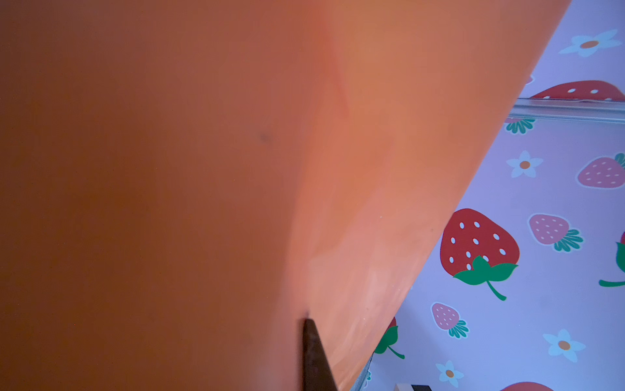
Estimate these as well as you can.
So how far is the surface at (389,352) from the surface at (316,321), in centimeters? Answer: about 76.1 cm
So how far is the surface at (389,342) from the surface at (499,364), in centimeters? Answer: about 26.9 cm
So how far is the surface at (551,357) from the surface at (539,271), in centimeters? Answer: about 18.4 cm
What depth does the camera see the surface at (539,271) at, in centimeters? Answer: about 52.0 cm
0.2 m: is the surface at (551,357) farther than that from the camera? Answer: yes
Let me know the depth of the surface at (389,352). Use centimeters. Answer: about 69.4 cm
